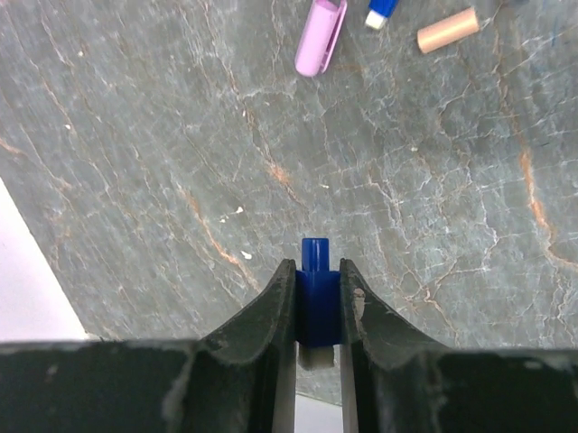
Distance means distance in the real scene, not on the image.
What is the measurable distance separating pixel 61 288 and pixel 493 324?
53.0 centimetres

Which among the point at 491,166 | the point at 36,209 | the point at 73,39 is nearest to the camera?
the point at 491,166

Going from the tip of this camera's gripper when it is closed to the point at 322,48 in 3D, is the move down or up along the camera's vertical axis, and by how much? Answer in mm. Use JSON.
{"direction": "up", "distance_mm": 115}

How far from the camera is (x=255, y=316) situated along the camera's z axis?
0.09 metres

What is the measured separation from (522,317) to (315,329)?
0.22m

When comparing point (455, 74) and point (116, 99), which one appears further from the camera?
point (116, 99)

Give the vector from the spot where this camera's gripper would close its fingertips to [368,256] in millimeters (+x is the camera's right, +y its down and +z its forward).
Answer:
(50, 12, 153)

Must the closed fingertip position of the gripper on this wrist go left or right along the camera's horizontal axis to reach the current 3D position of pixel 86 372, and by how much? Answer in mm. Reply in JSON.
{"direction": "left", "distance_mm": 29}

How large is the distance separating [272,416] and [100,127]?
0.36 m

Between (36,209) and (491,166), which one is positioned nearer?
(491,166)

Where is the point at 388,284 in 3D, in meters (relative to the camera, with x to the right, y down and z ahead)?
(0.080, 0.054, 0.306)

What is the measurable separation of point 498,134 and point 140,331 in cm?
47.5

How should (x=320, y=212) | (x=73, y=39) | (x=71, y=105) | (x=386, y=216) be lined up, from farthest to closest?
(x=71, y=105) → (x=73, y=39) → (x=320, y=212) → (x=386, y=216)

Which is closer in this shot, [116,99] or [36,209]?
[116,99]

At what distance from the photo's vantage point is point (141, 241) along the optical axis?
1.375 ft

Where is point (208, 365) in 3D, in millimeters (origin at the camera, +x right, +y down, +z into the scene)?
(-8, 15, 39)

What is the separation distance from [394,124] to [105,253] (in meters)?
0.36

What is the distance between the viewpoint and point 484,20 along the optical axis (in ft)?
0.64

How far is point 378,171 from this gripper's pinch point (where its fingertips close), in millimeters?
134

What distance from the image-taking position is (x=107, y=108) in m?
0.35

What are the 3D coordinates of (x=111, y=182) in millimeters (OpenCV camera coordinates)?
(-170, -33, 393)

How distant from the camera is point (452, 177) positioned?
0.24 meters

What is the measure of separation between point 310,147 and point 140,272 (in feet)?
0.90

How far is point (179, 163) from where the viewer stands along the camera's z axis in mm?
341

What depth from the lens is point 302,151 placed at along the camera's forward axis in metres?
0.28

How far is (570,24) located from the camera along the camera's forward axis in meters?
0.18

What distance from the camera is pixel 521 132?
21.1 cm
